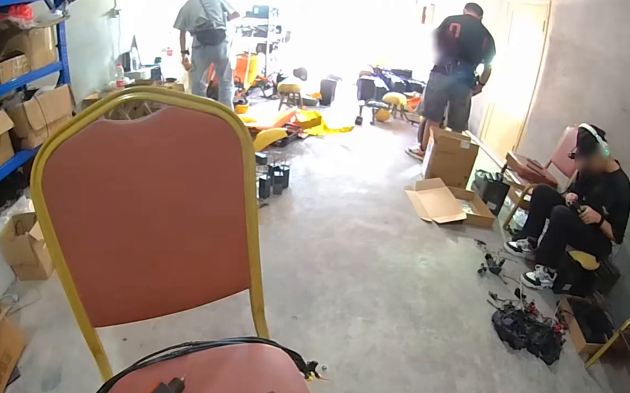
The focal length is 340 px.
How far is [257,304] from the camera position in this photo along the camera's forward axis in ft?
2.222

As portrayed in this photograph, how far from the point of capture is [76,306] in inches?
18.65

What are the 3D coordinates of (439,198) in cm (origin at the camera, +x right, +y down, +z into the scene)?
(86.3, -1.3, 220.4)

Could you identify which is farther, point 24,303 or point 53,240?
point 24,303

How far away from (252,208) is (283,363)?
303 millimetres

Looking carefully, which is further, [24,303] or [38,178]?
[24,303]

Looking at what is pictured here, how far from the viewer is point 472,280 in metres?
1.569

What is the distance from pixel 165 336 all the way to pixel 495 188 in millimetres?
2202

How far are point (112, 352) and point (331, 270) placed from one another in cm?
98.4

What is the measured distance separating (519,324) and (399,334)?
0.628m

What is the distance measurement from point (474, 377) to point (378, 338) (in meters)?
0.439

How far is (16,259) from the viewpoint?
1.057 meters

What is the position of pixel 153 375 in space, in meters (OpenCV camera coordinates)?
(-0.290, 0.322, 0.494)

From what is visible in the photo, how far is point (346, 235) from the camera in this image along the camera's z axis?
172.8 cm

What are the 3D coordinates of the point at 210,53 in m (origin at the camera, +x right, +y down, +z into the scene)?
(-0.826, -1.243, 2.567)

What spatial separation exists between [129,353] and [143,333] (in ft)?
0.397

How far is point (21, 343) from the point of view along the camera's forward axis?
2.672ft

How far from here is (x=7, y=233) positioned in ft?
3.406

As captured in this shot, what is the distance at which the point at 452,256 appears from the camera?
171.0cm

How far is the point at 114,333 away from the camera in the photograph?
3.359 feet
